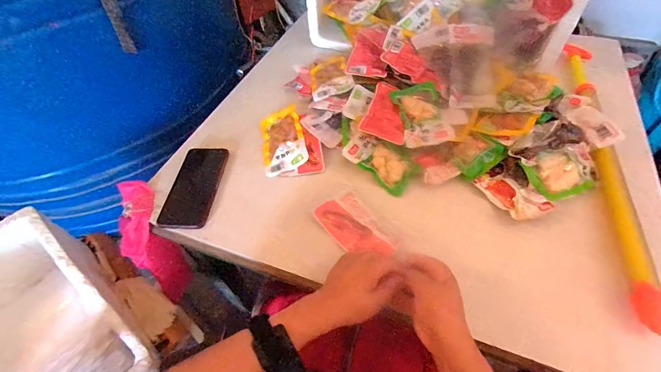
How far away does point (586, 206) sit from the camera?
18.44 inches

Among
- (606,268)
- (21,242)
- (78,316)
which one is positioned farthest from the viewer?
(21,242)

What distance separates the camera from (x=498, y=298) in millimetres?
404

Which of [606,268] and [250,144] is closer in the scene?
[606,268]

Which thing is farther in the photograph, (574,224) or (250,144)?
(250,144)

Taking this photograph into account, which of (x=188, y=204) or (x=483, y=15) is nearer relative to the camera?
(x=188, y=204)

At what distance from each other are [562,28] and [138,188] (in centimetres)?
78.4

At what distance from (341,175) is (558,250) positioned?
0.328 m

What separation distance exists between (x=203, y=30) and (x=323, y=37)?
1.214 feet

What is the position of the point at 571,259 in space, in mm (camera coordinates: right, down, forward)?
(326, 99, 432)

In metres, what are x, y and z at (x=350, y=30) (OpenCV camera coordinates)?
(0.046, -0.366, 0.750)

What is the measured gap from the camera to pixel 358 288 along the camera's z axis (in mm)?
366

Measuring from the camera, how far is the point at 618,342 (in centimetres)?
37.7

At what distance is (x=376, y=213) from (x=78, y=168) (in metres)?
0.791

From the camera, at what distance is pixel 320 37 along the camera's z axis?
0.757 meters

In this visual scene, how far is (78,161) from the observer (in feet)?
2.718

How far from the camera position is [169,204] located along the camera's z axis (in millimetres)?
522

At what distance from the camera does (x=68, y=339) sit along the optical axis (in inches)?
18.57

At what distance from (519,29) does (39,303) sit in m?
0.983

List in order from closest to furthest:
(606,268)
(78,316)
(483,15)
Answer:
1. (606,268)
2. (78,316)
3. (483,15)

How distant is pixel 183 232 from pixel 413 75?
481 millimetres

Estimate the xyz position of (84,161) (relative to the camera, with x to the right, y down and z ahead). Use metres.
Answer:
(-0.638, -0.062, 0.829)

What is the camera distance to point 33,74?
0.659m
